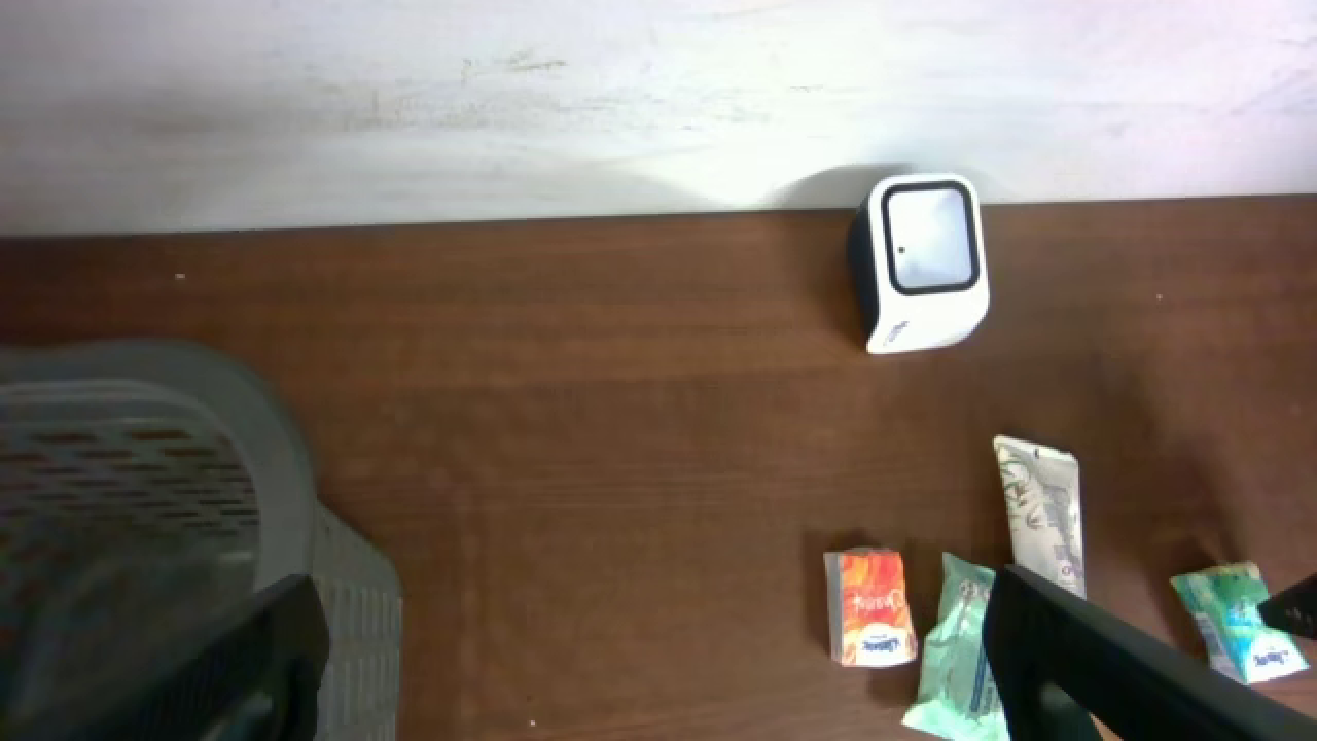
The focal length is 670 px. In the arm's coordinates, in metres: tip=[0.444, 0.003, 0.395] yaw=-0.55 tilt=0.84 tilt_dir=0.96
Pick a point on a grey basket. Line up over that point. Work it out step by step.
Grey basket: pixel (161, 513)
Spot straight below the gripper: (621, 630)
Offset right in the picture ≈ -0.278 m
Offset up in the picture ≈ 0.062 m
Picture right, in the arm's axes = (cos(yaw), sin(yaw)) = (cos(-0.55), sin(-0.55)) = (0.853, -0.523)
Picture up, in the arm's axes = (-sin(yaw), cos(yaw)) = (0.523, 0.853)
Move = offset right × picture right + offset up × picture up = -0.278 × (0.853, -0.523) + 0.062 × (0.523, 0.853) = (-0.205, 0.198) m
Target = tip + move = (0.444, 0.003) + (-0.205, 0.198) = (0.239, 0.201) m
Length of the move = √((-0.205)² + 0.198²) = 0.285 m
Lined up to begin with (within 0.02 m)? 0.285 ≥ 0.02, so no
